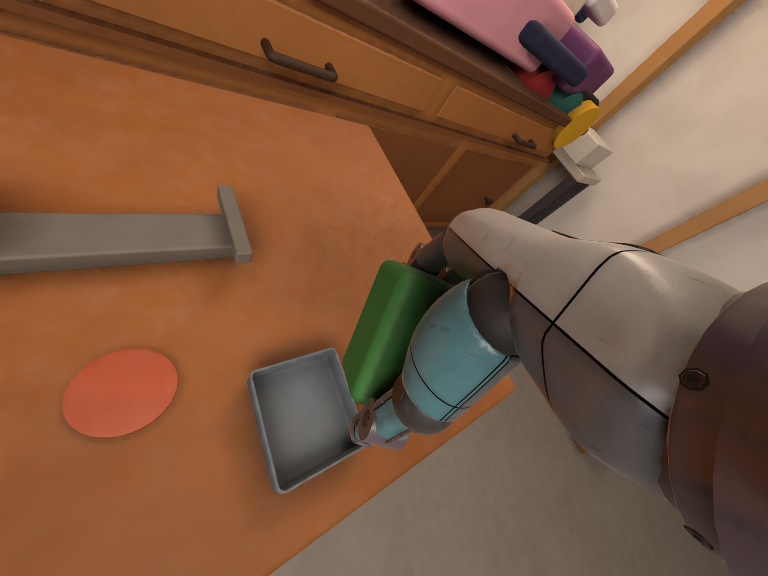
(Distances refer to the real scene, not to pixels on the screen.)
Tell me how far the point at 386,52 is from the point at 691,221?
6.912 feet

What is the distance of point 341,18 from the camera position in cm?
74.1

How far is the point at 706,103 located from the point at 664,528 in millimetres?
2639

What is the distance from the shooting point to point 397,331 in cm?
16.0

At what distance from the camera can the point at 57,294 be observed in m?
0.293

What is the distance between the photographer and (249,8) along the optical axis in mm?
642

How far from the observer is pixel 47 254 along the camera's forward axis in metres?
0.282

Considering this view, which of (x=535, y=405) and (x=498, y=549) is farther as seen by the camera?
(x=535, y=405)

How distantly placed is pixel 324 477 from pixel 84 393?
25.8 cm

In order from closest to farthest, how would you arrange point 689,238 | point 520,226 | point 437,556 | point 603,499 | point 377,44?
point 520,226
point 377,44
point 437,556
point 603,499
point 689,238

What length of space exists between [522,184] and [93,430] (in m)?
2.869

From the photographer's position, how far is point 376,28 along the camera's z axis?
76.0 centimetres

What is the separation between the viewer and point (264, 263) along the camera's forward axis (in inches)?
16.81

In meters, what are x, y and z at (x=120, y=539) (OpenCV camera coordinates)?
(-0.226, 0.216, 0.236)

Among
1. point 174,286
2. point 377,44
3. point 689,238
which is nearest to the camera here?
point 174,286

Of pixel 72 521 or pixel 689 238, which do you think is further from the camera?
pixel 689 238

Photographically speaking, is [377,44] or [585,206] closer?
[377,44]

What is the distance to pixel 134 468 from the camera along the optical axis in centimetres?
25.9

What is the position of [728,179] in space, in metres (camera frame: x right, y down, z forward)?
(2.078, -0.655, 1.655)

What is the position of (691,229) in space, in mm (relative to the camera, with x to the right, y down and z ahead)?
(1915, -364, 1709)

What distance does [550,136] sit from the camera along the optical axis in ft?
5.382

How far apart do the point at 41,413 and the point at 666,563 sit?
277.1cm

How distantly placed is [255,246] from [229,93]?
1.297 ft
